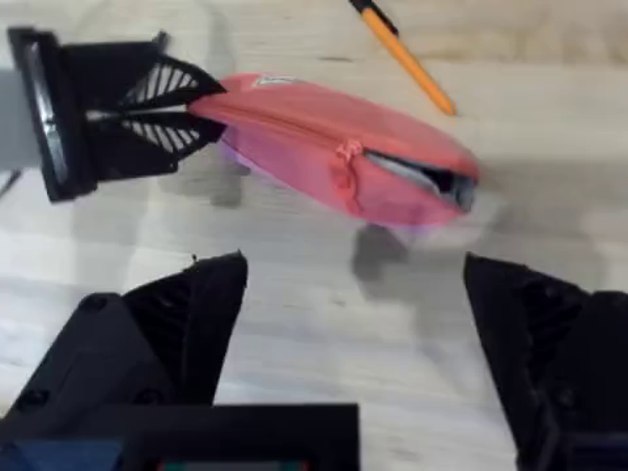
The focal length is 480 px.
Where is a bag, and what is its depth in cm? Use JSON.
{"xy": [306, 139], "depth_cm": 32.3}
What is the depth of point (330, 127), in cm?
31.8
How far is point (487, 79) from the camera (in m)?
0.38
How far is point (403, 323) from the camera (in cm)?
40.7
